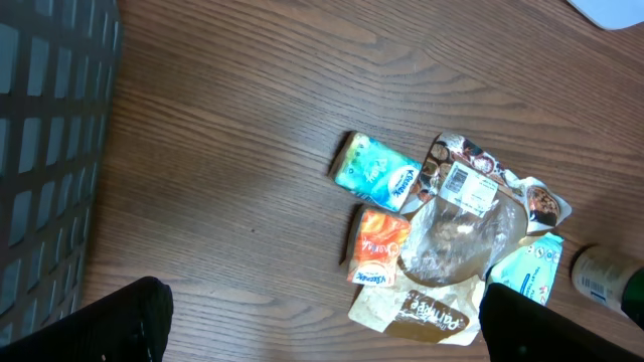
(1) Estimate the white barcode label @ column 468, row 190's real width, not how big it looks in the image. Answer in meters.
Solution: 0.050 meters
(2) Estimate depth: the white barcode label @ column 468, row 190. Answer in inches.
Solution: 12.8 inches
